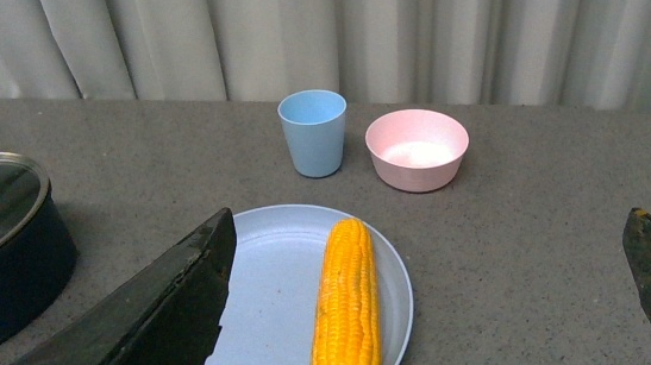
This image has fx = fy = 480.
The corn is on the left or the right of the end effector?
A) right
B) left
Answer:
B)
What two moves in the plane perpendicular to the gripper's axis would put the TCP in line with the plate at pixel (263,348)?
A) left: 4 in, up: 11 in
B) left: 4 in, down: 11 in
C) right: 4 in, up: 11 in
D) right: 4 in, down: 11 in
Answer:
B)
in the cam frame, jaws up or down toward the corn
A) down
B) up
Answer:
A)
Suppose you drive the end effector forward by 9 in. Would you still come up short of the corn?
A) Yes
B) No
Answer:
B)
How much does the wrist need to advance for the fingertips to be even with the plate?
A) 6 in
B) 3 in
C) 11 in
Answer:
A)
